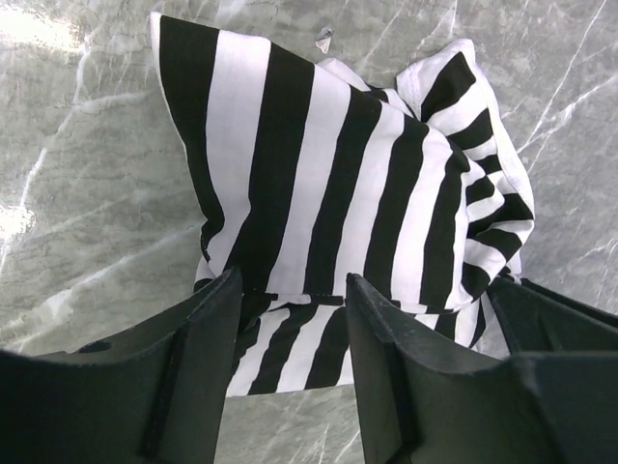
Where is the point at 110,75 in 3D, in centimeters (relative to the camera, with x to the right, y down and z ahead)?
(-8.4, -6.8, 15.9)

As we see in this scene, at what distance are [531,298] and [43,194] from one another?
263 mm

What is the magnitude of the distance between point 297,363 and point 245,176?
13.6cm

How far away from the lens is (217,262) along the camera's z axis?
0.505 feet

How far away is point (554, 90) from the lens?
0.955 feet

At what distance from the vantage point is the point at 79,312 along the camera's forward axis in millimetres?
187

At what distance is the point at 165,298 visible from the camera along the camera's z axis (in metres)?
0.205

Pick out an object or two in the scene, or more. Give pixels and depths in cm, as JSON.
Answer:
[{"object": "small pale scrap", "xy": [323, 41], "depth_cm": 19.6}]

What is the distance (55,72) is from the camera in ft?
0.494

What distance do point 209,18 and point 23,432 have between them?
174 mm

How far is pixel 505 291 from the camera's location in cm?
23.7

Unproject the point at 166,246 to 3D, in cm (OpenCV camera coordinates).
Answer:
(-7.3, 0.6, 19.5)

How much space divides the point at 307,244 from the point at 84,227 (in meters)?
0.105

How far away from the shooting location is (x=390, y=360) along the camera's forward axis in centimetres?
7.2

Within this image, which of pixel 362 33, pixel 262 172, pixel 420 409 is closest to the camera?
pixel 420 409

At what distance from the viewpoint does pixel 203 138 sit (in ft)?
0.463

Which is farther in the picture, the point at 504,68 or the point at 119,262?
the point at 504,68

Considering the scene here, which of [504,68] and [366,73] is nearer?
[366,73]
